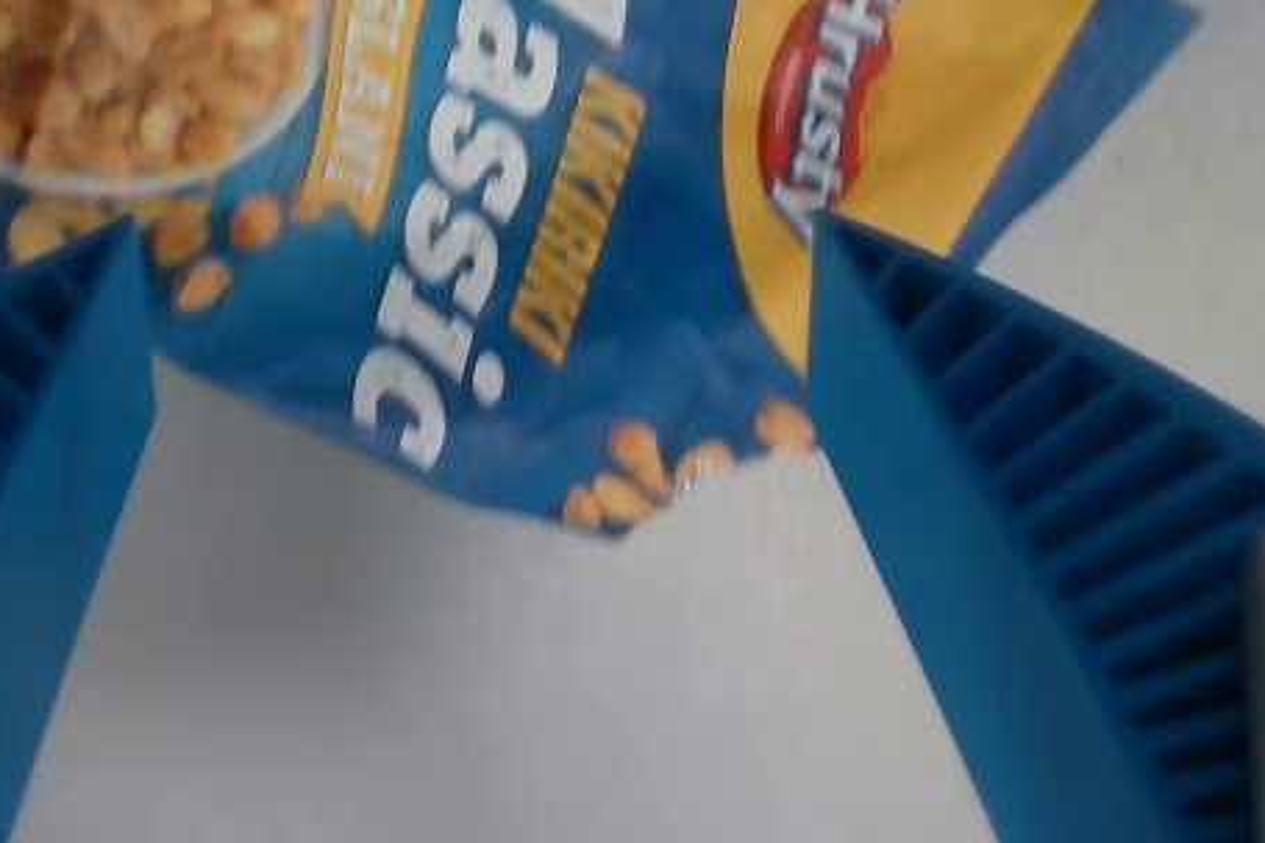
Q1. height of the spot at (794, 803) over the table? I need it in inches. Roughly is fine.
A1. 0

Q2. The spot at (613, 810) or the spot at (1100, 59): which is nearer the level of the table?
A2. spot at (613, 810)

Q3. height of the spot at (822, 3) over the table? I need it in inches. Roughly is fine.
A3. 1

